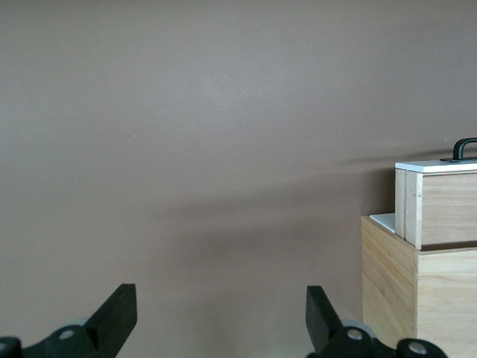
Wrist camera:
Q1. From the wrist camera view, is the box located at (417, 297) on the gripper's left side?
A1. No.

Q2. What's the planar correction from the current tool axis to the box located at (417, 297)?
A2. Right: 27.1 centimetres, down: 13.2 centimetres.

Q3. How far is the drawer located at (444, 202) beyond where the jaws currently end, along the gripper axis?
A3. About 26.7 centimetres.

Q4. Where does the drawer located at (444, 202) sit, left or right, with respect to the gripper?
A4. Right.

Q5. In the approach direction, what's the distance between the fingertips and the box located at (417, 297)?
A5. About 25.0 centimetres.

